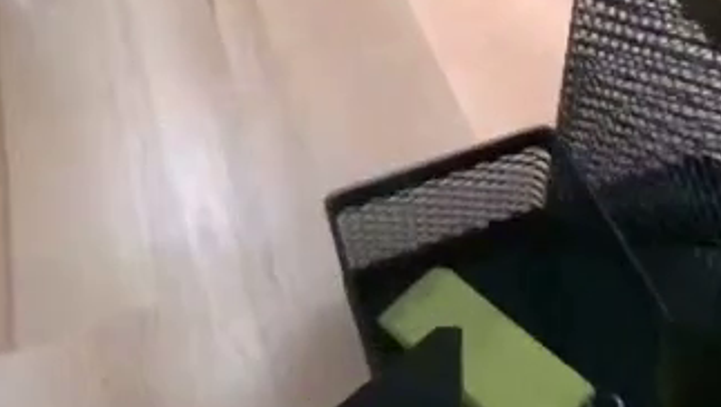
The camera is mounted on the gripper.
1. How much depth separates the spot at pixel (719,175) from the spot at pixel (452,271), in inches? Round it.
around 3 in
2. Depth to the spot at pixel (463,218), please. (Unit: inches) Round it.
around 7 in
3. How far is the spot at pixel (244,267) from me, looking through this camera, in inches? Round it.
around 7 in
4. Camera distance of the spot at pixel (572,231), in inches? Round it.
around 6 in
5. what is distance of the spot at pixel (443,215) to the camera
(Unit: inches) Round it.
around 7 in
